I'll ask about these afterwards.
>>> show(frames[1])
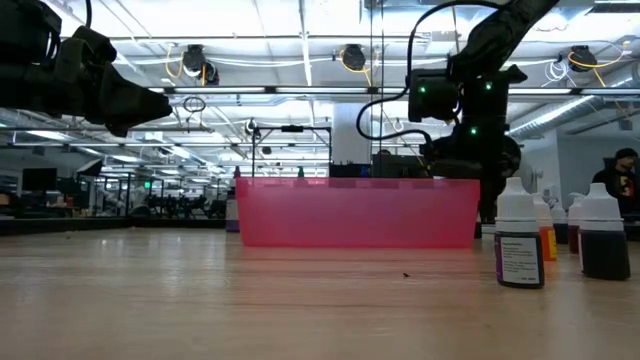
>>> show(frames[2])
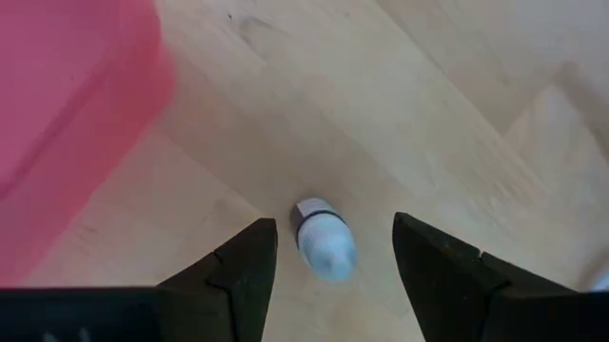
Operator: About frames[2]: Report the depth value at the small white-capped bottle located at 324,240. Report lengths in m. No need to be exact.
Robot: 0.11
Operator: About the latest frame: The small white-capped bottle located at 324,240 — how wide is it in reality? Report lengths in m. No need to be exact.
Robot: 0.02
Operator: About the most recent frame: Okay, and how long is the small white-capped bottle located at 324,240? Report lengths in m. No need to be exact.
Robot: 0.03
